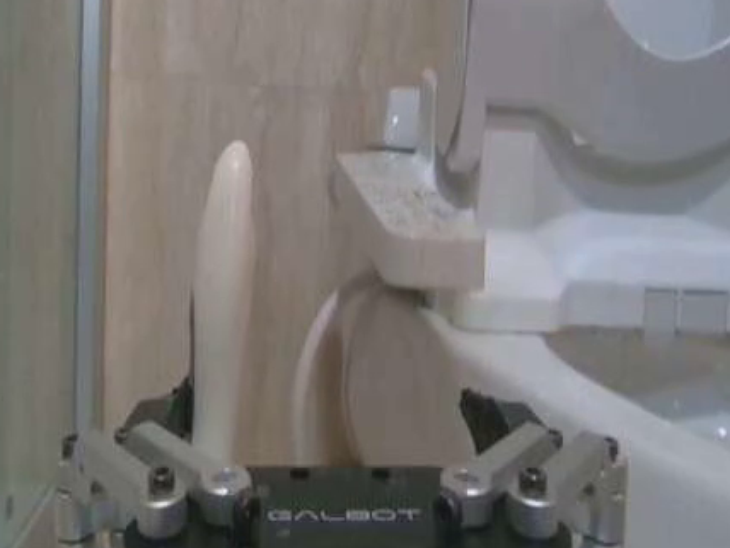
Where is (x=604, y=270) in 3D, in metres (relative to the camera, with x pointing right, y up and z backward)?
(0.201, 0.003, -0.497)

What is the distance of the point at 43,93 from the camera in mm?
594

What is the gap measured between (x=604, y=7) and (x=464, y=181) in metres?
0.158

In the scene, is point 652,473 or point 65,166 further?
point 65,166

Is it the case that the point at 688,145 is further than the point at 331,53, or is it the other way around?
the point at 331,53

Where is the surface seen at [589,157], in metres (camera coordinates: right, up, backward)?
(0.200, 0.079, -0.522)

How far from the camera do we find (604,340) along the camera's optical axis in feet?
1.629

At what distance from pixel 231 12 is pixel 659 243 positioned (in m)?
0.530

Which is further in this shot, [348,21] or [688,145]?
[348,21]

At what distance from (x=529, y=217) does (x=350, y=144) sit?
0.301 metres

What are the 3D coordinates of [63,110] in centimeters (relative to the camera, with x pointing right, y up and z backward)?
(-35.6, 14.4, -61.1)

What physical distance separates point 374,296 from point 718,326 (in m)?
0.308

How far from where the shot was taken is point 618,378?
1.673ft

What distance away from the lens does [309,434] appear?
2.347ft

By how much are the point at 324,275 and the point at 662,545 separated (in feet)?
1.665

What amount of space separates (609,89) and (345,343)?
0.341 m

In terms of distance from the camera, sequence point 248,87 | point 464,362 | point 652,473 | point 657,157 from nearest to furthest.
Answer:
point 652,473
point 464,362
point 657,157
point 248,87

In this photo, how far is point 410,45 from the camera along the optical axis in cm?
75.4

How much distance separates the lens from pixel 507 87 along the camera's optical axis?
48.3 cm

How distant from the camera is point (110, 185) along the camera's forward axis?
26.48 inches

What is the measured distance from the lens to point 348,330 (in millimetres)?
652

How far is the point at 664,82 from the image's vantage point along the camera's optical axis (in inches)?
19.98

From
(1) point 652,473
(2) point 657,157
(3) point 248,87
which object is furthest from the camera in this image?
(3) point 248,87
